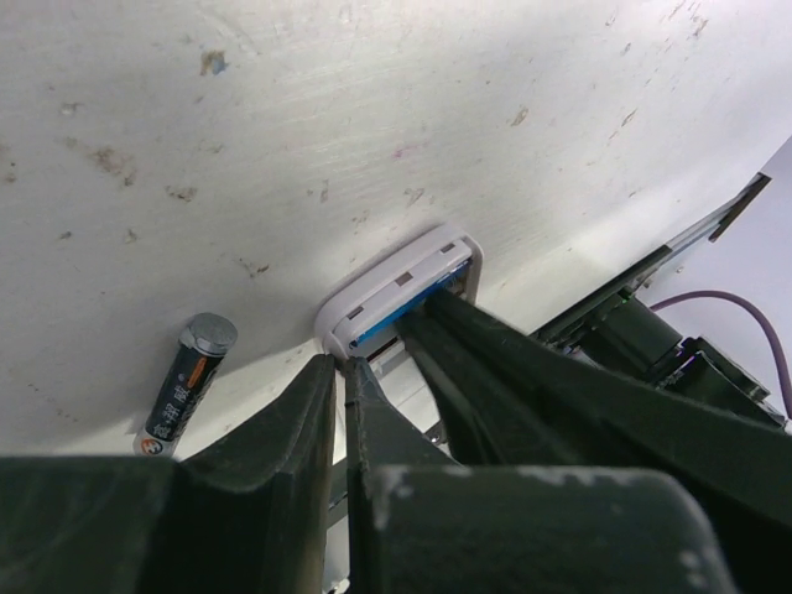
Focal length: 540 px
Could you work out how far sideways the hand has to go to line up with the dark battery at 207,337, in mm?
left by 26mm

